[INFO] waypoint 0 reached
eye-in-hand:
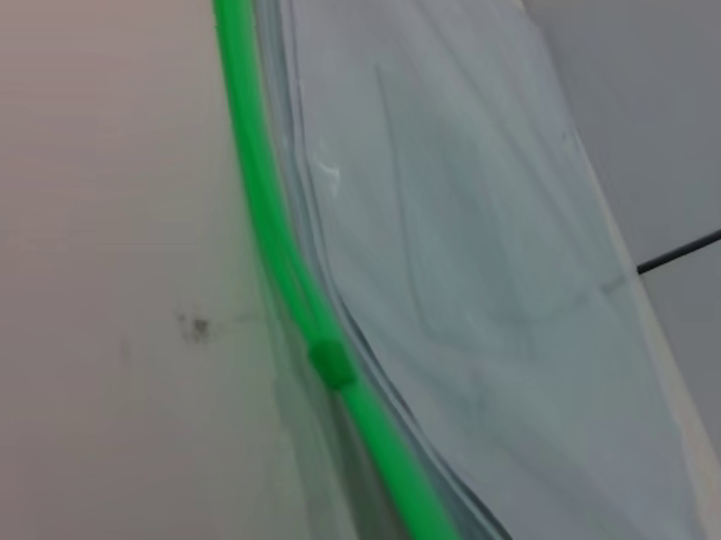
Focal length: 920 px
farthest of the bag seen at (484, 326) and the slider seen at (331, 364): The bag.
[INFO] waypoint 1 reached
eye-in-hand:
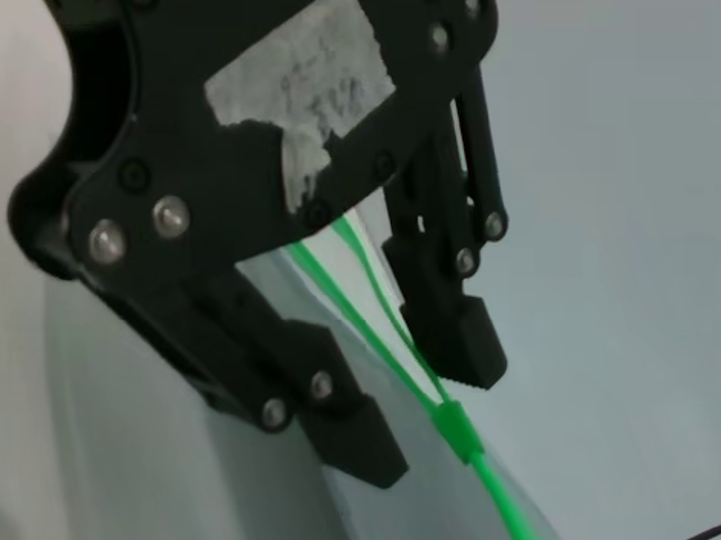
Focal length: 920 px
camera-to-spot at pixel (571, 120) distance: 49.4 centimeters.
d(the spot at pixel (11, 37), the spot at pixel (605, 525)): 35.0 centimeters.
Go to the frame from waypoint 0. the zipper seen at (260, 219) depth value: 23.2 centimeters.
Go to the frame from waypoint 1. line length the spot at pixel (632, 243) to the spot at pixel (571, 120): 7.7 centimeters.
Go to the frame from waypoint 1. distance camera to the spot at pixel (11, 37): 37.8 centimeters.
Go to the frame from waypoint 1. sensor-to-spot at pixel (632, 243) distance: 46.6 centimeters.
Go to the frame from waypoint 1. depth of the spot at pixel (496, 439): 50.1 centimeters.
